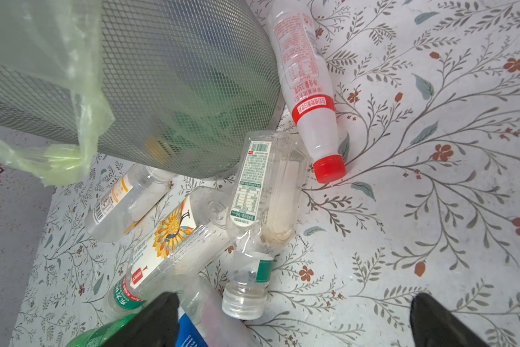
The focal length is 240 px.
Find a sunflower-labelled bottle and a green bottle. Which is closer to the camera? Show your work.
Sunflower-labelled bottle: pixel (189, 239), depth ~ 23.5 cm
Green bottle: pixel (86, 342), depth ~ 27.8 cm
Comparison: 23.5 < 27.8
Closer: sunflower-labelled bottle
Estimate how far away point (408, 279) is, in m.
0.196
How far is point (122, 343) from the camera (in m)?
0.067
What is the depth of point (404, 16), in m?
0.268
